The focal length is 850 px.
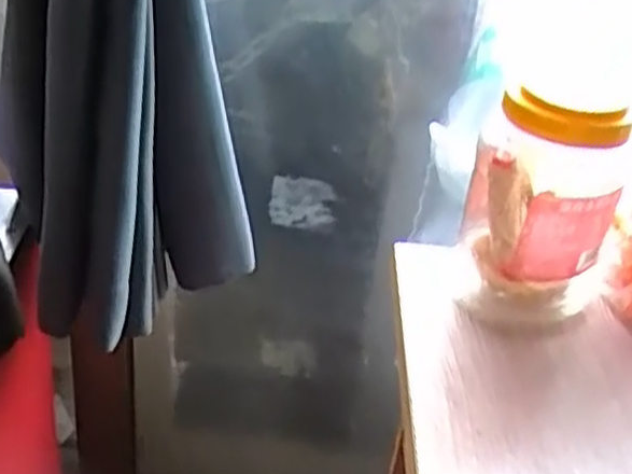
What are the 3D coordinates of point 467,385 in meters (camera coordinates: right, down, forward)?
(0.096, 0.094, 0.537)

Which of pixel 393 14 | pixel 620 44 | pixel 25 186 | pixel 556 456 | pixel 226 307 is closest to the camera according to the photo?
pixel 556 456

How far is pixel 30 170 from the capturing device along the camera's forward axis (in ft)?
2.44

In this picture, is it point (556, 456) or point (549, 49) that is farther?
point (549, 49)

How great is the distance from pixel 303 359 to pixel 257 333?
0.338 feet

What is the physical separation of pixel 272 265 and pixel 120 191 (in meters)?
0.64

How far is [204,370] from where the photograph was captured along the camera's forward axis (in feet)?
4.63

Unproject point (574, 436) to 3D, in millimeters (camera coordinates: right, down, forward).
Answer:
(157, 122, 515)

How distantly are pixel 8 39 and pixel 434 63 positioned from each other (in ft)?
1.90

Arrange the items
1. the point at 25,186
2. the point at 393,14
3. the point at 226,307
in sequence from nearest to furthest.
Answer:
the point at 25,186 < the point at 393,14 < the point at 226,307

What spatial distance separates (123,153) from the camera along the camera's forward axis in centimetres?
61.3

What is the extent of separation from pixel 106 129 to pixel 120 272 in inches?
5.51

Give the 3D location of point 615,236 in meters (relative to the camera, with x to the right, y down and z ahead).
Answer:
(0.220, 0.000, 0.621)

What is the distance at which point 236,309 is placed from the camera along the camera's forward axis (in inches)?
51.97

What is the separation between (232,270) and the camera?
0.74 metres

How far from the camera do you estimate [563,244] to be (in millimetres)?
564

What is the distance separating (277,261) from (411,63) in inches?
16.64

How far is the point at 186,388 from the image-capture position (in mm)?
1432

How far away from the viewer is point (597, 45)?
44.76 inches

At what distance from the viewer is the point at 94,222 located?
0.67 m

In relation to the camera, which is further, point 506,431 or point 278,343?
point 278,343

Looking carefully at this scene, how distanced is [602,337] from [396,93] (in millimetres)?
483
